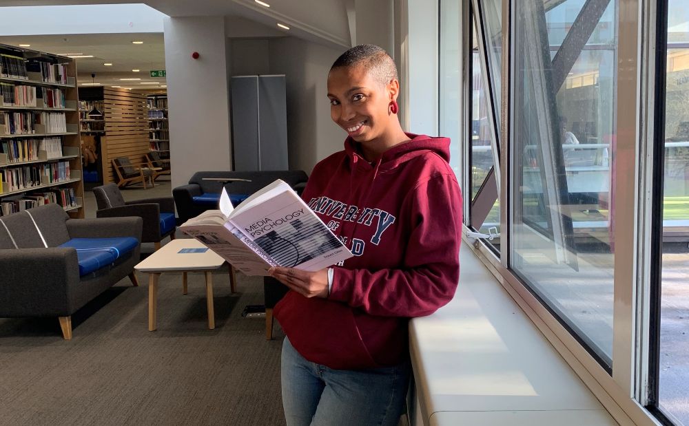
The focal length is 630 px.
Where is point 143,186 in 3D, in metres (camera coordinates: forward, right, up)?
(15.93, -5.11, 0.68)

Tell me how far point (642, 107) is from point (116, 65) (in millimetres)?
16089

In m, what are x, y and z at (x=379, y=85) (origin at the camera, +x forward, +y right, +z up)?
(1.52, 0.09, 0.31)

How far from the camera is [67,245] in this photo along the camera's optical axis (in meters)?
5.64

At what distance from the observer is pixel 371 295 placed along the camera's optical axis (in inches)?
57.4

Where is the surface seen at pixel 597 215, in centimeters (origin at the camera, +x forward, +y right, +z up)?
(139, 56, 0)

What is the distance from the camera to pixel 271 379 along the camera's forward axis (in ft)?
12.0

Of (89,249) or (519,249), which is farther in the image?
(89,249)

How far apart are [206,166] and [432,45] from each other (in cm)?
690

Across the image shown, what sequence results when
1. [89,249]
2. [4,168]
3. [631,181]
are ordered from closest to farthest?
1. [631,181]
2. [89,249]
3. [4,168]

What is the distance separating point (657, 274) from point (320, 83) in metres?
9.84

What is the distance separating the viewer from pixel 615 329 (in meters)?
1.17

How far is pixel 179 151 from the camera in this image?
10.2 meters

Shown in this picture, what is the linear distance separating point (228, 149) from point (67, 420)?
7290 millimetres

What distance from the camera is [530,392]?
1.25 meters

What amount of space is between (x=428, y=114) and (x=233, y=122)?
6781 mm

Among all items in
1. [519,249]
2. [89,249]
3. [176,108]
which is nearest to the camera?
[519,249]

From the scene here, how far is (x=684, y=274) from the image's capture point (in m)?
1.03

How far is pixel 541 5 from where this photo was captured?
6.13 ft

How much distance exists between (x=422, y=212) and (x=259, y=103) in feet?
29.6

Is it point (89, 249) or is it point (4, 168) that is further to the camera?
point (4, 168)

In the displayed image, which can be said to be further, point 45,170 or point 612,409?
point 45,170

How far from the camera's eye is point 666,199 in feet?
3.39
